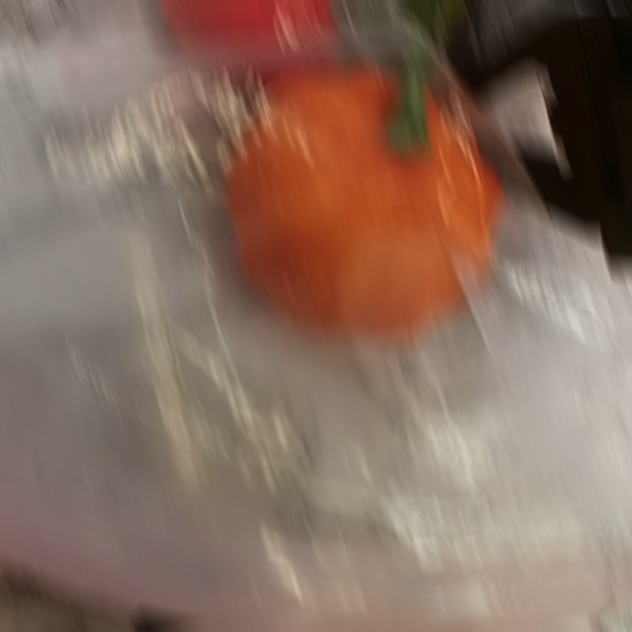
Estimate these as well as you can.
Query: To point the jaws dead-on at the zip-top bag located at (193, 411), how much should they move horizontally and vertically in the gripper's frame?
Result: To line the gripper up with the zip-top bag located at (193, 411), it should move 0.03 m left and 0.02 m up.
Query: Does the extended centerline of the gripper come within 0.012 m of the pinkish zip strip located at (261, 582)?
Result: No
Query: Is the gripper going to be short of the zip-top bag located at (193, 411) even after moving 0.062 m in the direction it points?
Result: No
